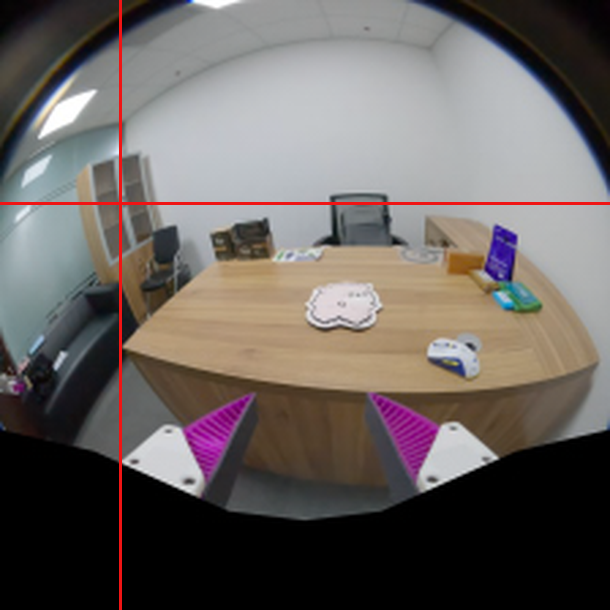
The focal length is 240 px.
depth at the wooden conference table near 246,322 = 24.3 inches.
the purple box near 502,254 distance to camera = 22.9 inches.
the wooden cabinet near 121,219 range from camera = 70.2 inches.
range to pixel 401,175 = 63.2 inches.
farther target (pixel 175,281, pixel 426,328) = Pixel 175,281.
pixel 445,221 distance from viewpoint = 52.1 inches.
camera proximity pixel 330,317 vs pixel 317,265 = Pixel 330,317.
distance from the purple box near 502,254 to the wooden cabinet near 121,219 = 115.7 inches.
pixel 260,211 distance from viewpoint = 81.5 inches.
